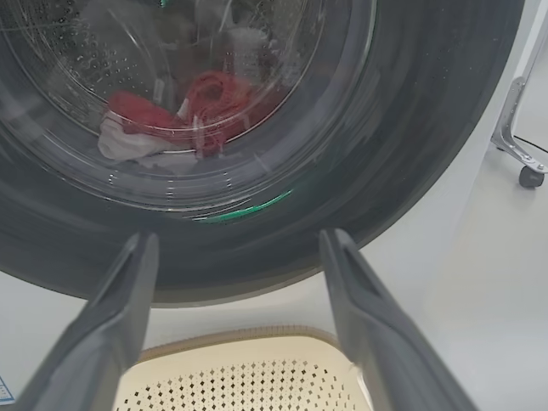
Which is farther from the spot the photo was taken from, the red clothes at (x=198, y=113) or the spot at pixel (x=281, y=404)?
spot at pixel (x=281, y=404)

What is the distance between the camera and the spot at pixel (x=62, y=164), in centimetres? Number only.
33.6

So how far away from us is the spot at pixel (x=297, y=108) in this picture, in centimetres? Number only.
35.4

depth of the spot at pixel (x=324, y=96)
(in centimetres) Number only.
34.2

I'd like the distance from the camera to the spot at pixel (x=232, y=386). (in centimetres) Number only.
48.4

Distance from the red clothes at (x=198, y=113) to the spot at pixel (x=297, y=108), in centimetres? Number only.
9.4

